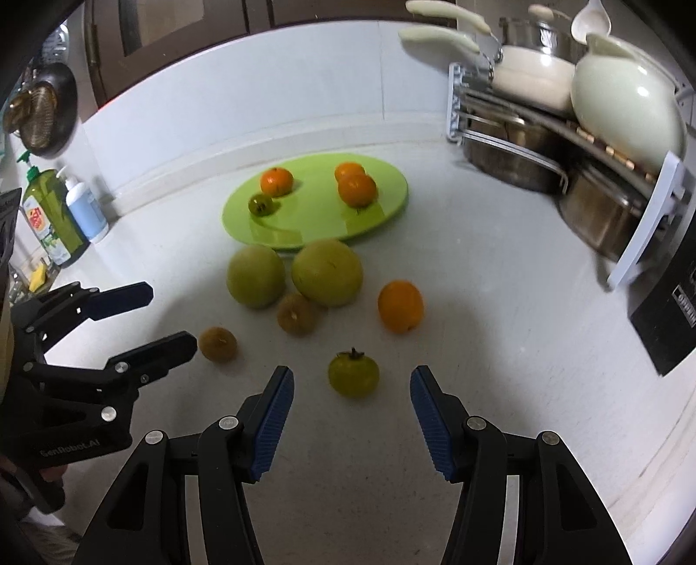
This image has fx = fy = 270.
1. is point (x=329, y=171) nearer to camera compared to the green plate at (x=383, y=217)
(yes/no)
no
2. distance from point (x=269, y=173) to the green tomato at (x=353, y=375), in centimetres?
The estimated distance from the green tomato at (x=353, y=375) to point (x=269, y=173) is 27.1 centimetres.
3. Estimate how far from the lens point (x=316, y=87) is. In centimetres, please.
Looking through the camera, point (x=316, y=87) is about 34.4 centimetres away.
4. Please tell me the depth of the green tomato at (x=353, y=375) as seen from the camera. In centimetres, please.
The camera sees the green tomato at (x=353, y=375) at a depth of 14.5 centimetres.
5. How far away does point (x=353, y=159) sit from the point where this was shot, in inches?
The camera is separated from point (x=353, y=159) by 13.6 inches.
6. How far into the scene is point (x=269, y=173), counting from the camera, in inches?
The camera sees point (x=269, y=173) at a depth of 11.7 inches.
